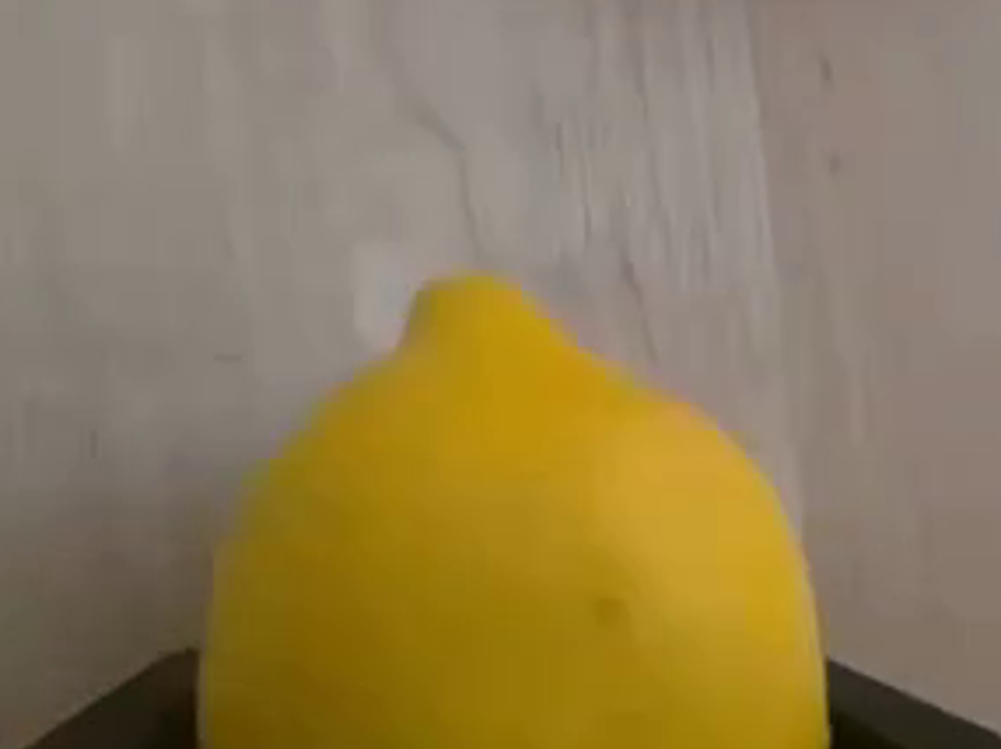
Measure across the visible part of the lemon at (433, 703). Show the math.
Real size ≈ 4.5 cm
Endpoints: (201, 703), (824, 703)
Apparent size = 824 − 201 = 623 px
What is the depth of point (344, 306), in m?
0.118
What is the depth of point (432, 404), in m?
0.082
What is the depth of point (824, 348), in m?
0.125
